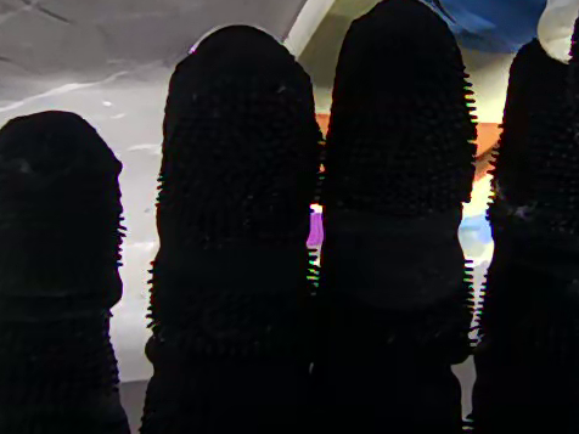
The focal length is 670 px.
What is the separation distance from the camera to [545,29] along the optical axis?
0.309 ft

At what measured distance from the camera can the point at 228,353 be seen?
100mm

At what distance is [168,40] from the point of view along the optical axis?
0.099m

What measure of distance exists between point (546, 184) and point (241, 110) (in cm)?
4.7

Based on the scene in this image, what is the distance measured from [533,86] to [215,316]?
0.194 feet

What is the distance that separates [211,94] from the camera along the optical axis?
0.089 meters

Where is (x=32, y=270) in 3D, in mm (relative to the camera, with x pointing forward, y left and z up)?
(110, 39, -8)

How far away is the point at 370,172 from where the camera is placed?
93mm

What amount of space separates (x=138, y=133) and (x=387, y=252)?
5.6 centimetres

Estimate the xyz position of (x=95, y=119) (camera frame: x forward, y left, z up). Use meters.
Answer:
(0.121, 0.034, 0.018)

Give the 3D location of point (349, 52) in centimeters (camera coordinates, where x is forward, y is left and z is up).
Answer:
(9.3, -0.9, 2.4)

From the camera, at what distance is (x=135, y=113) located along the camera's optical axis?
12.0 cm

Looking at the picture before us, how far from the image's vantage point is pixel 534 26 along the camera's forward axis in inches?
3.82

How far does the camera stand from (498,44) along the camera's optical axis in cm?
10.3

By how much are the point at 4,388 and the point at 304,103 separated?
6.6 centimetres

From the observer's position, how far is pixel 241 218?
3.72 inches
